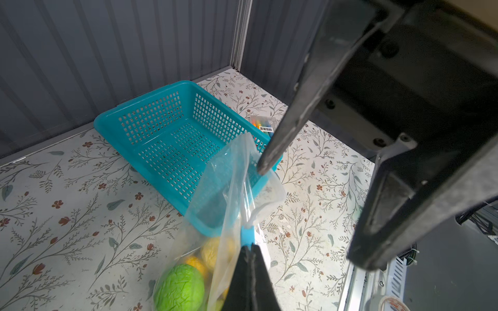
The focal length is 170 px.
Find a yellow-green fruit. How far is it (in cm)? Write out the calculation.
Pixel: (179, 295)
Edges: (158, 287), (204, 287)
Span in the image = 204 - 158 = 46 px
Physical span ~ 6.2 cm
Depth = focal length * physical span / span in the image = 170 * 6.2 / 46 = 22.9 cm
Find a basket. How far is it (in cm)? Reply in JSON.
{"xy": [166, 130], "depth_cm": 50.9}
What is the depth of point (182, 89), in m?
0.494
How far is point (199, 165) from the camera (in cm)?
47.2
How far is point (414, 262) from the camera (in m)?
0.456
